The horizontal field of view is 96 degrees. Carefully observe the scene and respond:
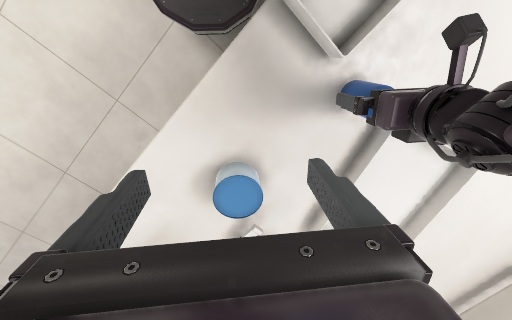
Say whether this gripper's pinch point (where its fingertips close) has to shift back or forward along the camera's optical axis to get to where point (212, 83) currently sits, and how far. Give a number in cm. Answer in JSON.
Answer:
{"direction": "forward", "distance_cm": 28.6}

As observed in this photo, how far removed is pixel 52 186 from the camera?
4.820 ft

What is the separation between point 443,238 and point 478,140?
0.661m

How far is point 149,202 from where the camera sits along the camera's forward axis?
1.784 ft

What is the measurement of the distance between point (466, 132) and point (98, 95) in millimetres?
1542

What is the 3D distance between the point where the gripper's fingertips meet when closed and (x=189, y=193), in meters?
0.411

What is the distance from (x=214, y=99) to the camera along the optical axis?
1.514 feet

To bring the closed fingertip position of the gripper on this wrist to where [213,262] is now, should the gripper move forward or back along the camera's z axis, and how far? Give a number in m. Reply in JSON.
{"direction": "back", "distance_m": 0.096}

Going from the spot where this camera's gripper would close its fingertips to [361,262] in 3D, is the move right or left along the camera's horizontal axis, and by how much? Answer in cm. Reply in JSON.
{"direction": "right", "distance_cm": 4.8}

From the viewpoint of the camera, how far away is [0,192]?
1.453 m

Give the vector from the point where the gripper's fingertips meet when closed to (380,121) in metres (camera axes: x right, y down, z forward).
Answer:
(0.181, -0.062, 0.140)

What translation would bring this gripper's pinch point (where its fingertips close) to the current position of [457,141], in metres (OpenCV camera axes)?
(0.207, -0.029, 0.054)

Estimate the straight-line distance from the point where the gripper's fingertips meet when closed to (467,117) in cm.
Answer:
21.9

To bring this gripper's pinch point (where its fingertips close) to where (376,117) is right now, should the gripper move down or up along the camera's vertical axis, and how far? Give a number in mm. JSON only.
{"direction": "up", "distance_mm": 69}

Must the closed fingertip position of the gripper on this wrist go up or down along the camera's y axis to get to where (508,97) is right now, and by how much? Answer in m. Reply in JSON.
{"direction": "up", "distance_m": 0.064}

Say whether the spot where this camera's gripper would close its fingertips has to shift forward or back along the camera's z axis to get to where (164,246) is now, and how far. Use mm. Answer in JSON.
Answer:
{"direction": "back", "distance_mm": 90}

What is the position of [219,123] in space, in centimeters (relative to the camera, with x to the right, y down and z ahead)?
(-7.6, -7.6, 48.2)

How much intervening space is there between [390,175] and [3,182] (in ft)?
6.834

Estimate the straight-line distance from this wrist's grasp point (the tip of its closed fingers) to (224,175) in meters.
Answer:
0.318

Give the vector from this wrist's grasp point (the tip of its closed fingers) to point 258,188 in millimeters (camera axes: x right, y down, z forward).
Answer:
(23, 47, 311)
